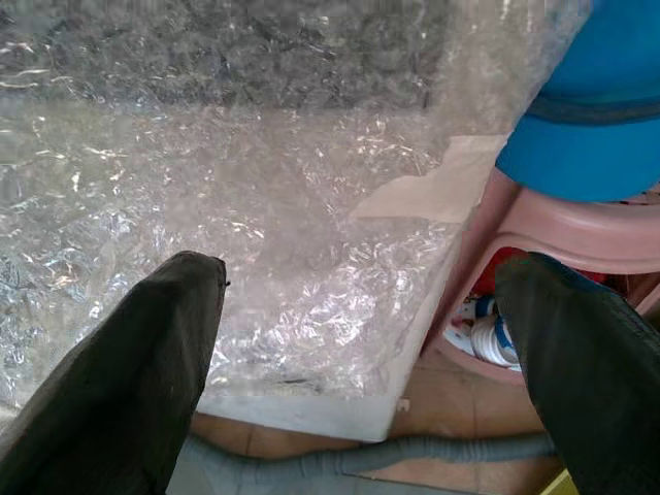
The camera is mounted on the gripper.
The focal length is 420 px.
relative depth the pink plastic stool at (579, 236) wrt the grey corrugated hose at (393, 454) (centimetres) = -29.8
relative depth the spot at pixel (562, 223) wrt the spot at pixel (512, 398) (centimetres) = -36.1
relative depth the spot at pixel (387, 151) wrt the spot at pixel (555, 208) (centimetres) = -29.4
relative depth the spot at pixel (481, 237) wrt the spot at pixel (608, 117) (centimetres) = 21.4
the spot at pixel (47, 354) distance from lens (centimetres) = 15.1
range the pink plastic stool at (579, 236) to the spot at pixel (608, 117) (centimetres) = 15.2
